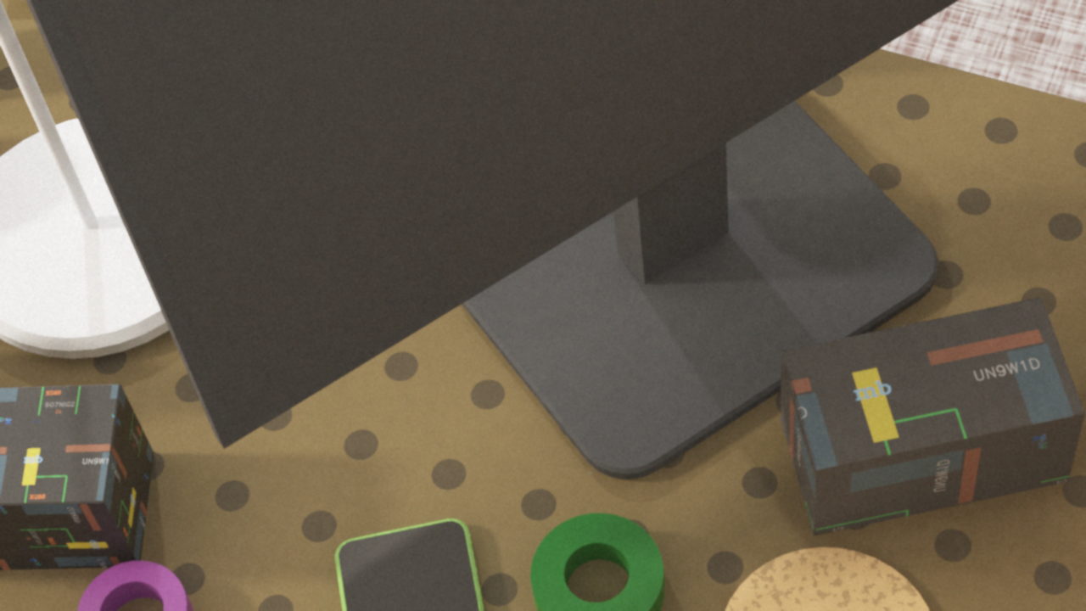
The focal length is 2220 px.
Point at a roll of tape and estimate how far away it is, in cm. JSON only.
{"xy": [597, 545], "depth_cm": 108.8}
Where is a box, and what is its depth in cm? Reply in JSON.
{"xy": [929, 415], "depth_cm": 104.9}
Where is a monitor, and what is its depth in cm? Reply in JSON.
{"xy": [477, 165], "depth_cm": 98.7}
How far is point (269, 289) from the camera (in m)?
0.961
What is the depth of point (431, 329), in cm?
118.2
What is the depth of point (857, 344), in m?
1.073
